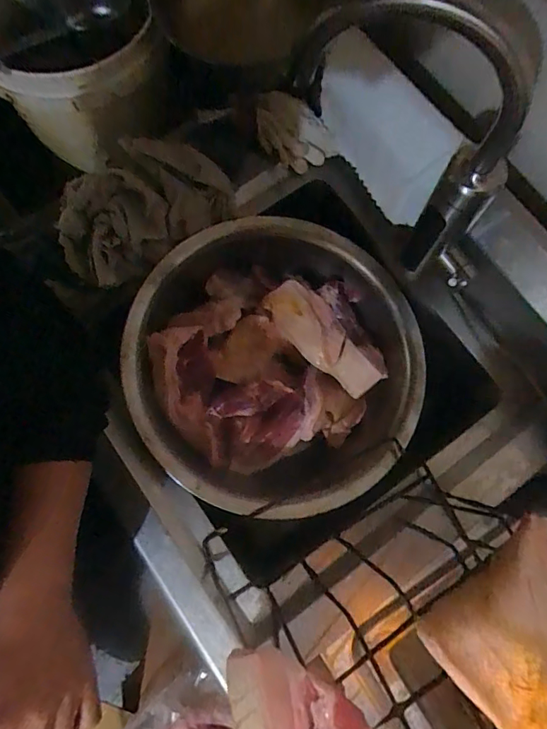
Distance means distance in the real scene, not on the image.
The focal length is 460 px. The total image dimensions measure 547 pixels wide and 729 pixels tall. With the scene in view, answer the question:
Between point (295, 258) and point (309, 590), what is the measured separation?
1.585 feet

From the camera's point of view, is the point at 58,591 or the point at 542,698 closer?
the point at 542,698

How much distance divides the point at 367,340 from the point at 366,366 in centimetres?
5.3

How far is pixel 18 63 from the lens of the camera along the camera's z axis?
23.00 inches

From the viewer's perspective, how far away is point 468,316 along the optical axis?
0.620 metres

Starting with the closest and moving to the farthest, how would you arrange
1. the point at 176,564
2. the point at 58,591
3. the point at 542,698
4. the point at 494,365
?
the point at 542,698
the point at 58,591
the point at 176,564
the point at 494,365

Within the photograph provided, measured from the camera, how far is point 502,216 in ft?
1.776

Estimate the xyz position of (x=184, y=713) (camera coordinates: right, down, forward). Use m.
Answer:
(-0.135, 0.525, 0.685)

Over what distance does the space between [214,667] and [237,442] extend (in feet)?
0.917

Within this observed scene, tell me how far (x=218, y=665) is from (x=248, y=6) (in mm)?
938

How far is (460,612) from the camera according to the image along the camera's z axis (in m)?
0.308

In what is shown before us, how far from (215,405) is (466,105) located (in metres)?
0.548

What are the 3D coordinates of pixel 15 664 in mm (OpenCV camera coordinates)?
(-180, 209, 318)

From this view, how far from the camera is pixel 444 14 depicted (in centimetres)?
29.8

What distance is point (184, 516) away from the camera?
1.897 feet

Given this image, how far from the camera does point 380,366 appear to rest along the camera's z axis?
0.712 m

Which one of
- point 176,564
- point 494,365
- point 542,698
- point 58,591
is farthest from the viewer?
point 494,365

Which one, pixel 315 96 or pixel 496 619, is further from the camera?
pixel 315 96

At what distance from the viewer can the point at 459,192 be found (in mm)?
433

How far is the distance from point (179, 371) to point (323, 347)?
217 mm

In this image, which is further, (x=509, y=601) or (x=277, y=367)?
(x=277, y=367)

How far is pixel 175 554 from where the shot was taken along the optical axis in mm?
556

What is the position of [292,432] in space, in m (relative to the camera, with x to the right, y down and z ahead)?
(0.029, 0.103, 0.690)
